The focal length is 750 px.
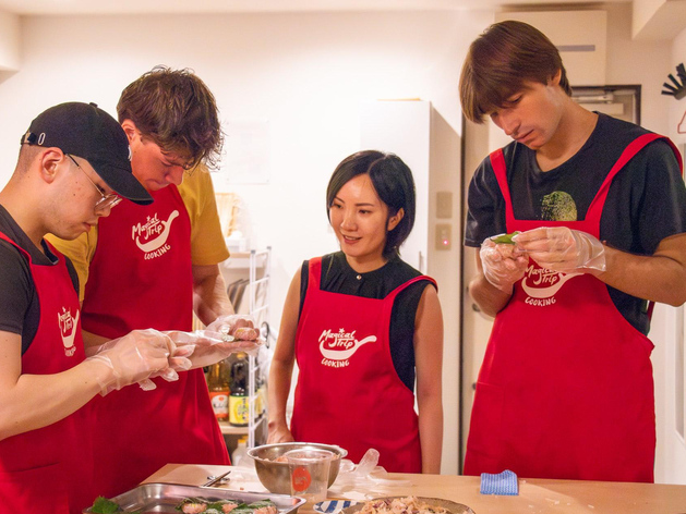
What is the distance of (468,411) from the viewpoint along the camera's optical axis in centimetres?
463

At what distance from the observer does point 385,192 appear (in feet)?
6.74

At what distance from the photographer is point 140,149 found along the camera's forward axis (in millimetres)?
1784

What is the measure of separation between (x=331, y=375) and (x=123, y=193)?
31.5 inches

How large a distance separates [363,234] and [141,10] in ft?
10.7

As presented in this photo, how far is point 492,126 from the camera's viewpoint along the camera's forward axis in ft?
14.8

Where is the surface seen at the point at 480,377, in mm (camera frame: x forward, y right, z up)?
(1919, 351, -308)

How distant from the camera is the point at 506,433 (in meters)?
1.84

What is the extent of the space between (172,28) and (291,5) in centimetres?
82

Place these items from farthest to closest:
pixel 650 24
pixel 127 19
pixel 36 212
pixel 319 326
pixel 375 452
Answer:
pixel 127 19, pixel 650 24, pixel 319 326, pixel 375 452, pixel 36 212

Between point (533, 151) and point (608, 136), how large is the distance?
0.61ft

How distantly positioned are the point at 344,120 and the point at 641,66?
1.80m

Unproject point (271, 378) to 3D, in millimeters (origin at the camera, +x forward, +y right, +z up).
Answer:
(2093, -202, -340)

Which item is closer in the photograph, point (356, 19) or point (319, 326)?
point (319, 326)

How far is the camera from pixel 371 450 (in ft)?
5.45

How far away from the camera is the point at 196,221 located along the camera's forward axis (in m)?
2.12

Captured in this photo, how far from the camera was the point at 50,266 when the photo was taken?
144 centimetres

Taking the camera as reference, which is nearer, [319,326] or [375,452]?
[375,452]

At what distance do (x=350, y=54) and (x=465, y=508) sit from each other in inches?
146

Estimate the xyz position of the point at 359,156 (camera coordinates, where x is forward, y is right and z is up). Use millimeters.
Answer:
(2072, 45, 280)

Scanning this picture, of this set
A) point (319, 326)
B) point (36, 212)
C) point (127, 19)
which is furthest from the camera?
point (127, 19)

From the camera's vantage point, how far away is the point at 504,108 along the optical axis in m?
1.76
